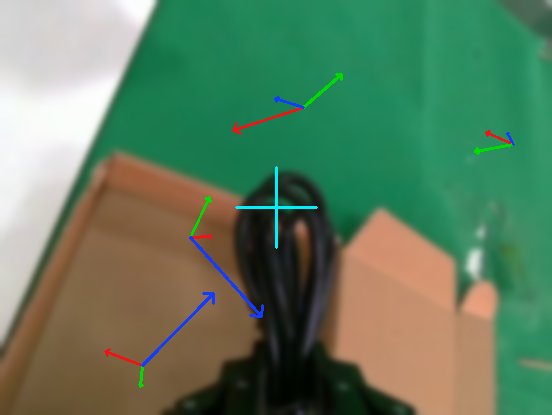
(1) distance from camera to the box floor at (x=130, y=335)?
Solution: The distance from the camera to the box floor at (x=130, y=335) comes out to 291 mm.
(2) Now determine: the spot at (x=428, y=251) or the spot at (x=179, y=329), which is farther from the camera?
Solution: Looking at the spot at (x=428, y=251) and the spot at (x=179, y=329), the one further back is the spot at (x=428, y=251).
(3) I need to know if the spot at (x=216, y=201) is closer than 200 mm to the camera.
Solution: No.
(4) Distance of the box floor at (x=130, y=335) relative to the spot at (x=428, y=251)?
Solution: The direct distance between the spot at (x=428, y=251) and the box floor at (x=130, y=335) works out to 262 mm.
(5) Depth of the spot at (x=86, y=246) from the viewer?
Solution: The spot at (x=86, y=246) lies at roughly 291 mm from the camera.
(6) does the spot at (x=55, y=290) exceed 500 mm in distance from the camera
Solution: No.
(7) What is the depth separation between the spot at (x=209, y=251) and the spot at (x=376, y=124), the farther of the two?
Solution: Along the optical axis, the spot at (x=376, y=124) is offset behind the spot at (x=209, y=251) by 118 mm.
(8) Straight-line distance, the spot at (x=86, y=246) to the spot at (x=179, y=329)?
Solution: The segment joining the spot at (x=86, y=246) and the spot at (x=179, y=329) has a length of 86 mm.
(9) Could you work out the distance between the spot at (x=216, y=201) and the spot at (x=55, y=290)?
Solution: Taking depth into account, the spot at (x=216, y=201) and the spot at (x=55, y=290) are 116 mm apart.
